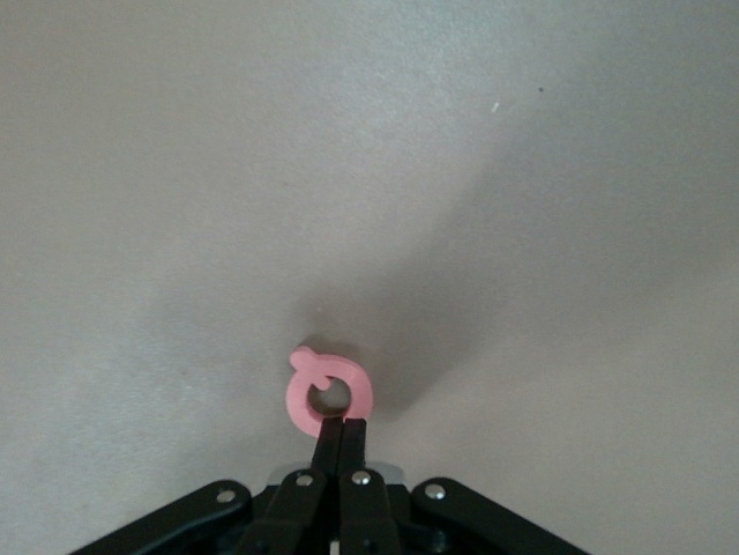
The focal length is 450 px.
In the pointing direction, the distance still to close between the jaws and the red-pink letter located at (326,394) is 0.5in.
